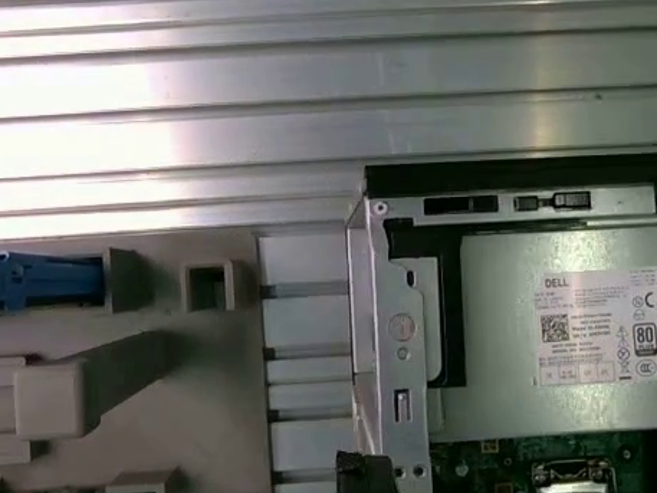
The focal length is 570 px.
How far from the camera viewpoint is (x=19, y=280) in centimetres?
23.8

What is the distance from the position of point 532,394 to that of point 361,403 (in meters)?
0.109

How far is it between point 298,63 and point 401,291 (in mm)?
228

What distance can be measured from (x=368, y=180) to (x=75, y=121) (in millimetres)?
256

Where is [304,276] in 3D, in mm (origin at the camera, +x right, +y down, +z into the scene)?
(-16, 19, 367)

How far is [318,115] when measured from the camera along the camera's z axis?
0.372 metres

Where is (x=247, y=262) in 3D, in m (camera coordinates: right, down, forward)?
(-0.051, 0.010, 0.361)

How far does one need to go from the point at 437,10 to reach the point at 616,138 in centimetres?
14.5

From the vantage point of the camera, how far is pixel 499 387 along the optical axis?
20.8 centimetres

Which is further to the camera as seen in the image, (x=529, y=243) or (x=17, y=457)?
(x=17, y=457)

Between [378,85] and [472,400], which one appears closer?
[472,400]

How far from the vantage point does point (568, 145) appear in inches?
14.69

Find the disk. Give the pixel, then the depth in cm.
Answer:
(22, 279), 23.9 cm

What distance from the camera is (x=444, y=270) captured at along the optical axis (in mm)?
198

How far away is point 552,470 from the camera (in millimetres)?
342

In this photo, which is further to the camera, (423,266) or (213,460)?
(213,460)

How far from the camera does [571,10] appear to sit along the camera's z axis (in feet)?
1.240

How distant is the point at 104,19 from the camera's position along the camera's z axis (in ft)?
1.225
